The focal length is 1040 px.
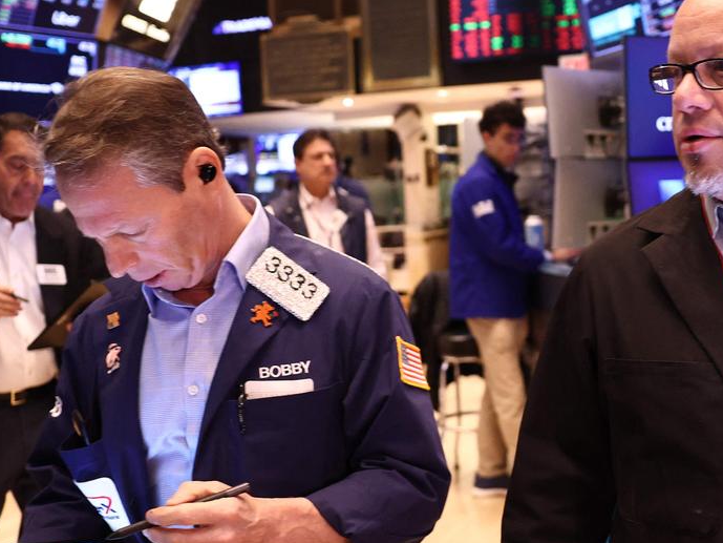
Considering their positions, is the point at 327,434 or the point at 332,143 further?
the point at 332,143

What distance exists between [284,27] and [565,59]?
18.3 feet

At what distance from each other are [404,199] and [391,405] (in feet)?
34.6

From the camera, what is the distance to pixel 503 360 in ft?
17.0

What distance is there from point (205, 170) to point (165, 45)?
272 inches

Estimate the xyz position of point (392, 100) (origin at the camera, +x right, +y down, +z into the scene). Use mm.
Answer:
(330, -1794, 10845)

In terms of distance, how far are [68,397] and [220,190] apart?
17.4 inches

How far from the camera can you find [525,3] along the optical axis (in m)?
8.76

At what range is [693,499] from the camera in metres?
1.37

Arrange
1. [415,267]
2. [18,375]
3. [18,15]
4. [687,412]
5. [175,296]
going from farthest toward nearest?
[415,267]
[18,15]
[18,375]
[175,296]
[687,412]

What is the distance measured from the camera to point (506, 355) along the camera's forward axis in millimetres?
5196

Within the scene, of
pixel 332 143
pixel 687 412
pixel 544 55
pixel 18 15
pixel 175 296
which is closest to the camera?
pixel 687 412

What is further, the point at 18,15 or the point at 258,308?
the point at 18,15

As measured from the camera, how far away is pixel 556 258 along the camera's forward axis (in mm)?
4914

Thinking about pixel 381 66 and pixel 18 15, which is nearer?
pixel 18 15

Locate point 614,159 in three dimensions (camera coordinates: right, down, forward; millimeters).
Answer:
(1157, -514, 4721)

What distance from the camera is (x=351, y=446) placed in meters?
1.56

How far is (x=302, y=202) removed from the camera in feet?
18.5

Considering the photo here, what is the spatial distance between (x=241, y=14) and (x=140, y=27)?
16.3 feet

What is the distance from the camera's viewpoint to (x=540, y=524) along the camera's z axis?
1511 millimetres

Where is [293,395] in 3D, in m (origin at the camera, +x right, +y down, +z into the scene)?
(-0.10, 0.18, 1.51)

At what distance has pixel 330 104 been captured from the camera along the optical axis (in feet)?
36.9

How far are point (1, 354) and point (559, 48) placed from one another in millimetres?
6785
